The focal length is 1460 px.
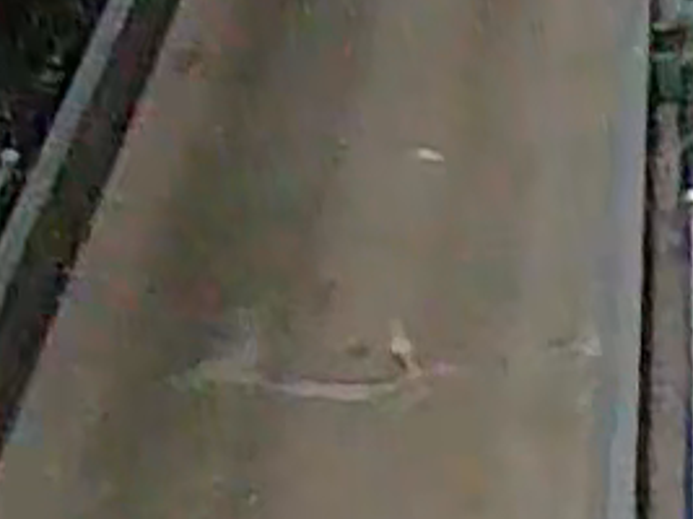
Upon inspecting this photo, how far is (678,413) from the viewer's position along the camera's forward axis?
1886 millimetres

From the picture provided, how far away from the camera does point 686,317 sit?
72.64 inches

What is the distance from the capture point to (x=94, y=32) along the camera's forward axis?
176.3 cm

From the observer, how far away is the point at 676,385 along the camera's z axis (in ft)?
6.010

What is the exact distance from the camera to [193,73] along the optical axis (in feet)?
5.438

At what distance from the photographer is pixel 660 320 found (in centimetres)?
178.9

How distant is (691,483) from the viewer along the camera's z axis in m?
1.884

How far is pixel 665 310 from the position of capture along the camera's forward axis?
179.4 cm

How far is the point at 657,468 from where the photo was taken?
1.858 m
